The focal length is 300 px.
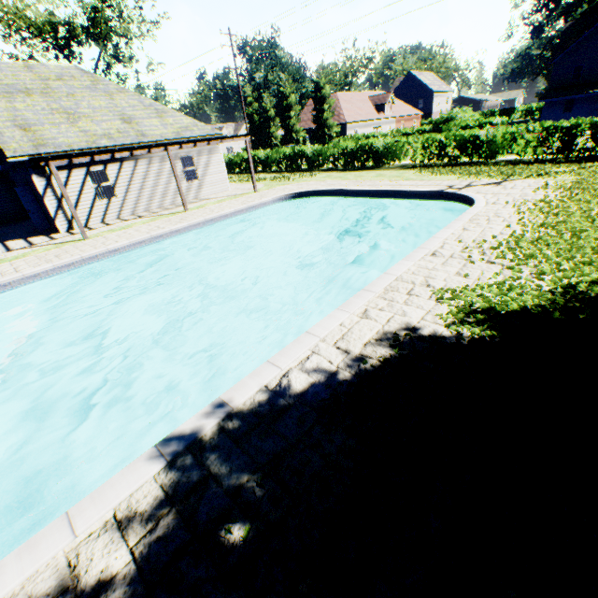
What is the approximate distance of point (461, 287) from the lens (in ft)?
17.9

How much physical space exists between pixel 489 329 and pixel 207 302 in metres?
9.88

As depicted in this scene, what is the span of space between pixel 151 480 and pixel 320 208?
624 inches

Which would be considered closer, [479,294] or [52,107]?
[479,294]

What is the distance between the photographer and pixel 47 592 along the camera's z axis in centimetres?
227

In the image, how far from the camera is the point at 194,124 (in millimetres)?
18500

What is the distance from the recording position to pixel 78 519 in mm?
2664

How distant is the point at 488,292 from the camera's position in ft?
17.0

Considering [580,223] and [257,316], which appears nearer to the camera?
[580,223]

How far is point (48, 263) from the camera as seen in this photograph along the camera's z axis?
10023 millimetres

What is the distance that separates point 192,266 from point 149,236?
224 centimetres

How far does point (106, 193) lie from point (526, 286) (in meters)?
18.5

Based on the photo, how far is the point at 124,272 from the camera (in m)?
11.6

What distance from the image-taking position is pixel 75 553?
2473 mm

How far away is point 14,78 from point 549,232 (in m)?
23.6

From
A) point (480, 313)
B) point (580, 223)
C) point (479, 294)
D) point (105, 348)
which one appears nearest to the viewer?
point (480, 313)

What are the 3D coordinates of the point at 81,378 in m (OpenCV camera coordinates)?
(-5.92, 2.18, 8.15)

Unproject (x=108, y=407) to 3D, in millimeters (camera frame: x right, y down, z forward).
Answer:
(-4501, 2577, 7078)

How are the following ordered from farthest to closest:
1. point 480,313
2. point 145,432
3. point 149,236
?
point 149,236
point 145,432
point 480,313

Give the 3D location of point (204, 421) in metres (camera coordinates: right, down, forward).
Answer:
(-1.09, 1.42, 3.45)

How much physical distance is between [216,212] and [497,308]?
12.9 meters

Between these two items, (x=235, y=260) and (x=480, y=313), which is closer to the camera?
(x=480, y=313)

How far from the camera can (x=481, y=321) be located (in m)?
4.42
